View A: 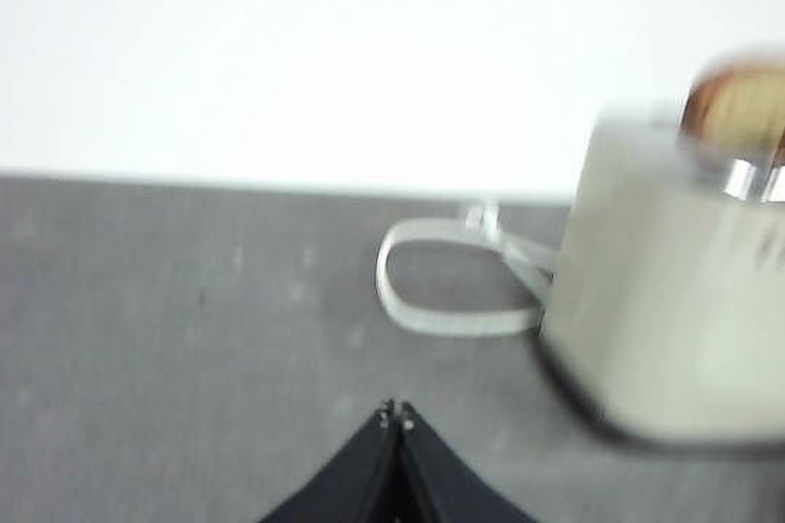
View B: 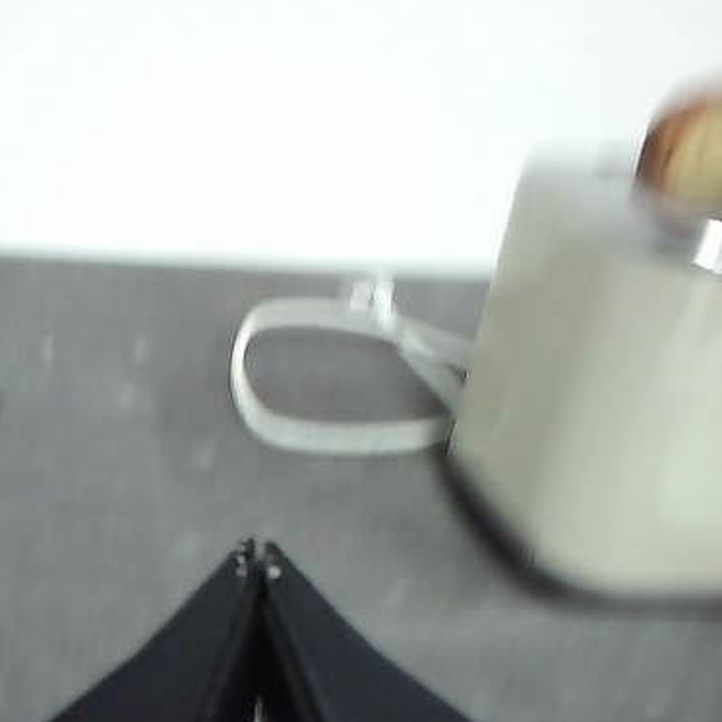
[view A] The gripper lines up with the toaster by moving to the right.
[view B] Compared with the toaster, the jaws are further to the left in the image.
